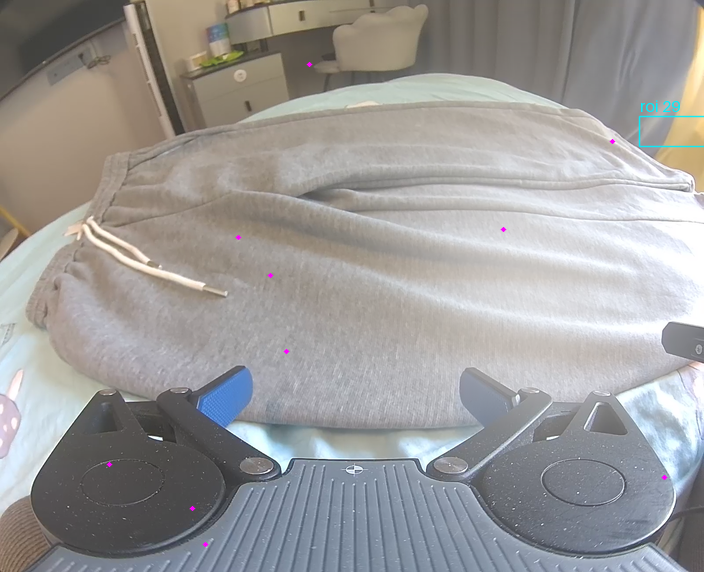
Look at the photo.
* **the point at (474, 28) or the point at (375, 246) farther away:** The point at (474, 28).
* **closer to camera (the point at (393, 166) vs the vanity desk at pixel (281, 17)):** The point at (393, 166).
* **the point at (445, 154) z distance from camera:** 33 centimeters.
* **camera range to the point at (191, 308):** 24 centimeters.
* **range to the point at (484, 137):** 40 centimeters.
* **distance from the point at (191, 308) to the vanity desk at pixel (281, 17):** 140 centimeters.
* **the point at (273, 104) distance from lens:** 125 centimeters.
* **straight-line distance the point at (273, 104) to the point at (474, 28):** 98 centimeters.
